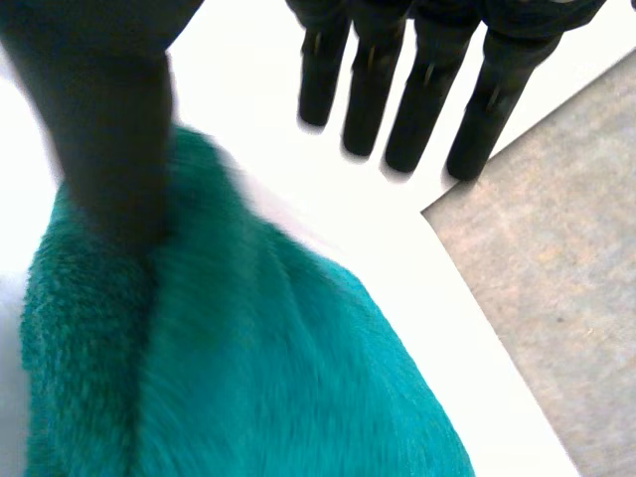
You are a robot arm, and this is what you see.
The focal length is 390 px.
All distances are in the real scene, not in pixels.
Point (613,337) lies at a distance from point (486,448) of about 14.5 inches.
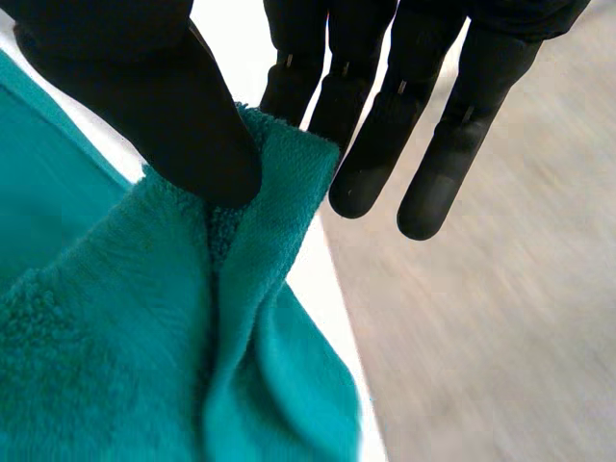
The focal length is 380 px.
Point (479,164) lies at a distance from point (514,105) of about 5.7 inches.
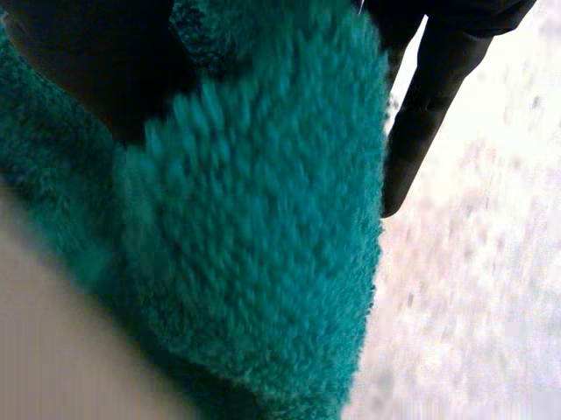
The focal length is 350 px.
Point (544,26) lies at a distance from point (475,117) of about 10.8 inches.
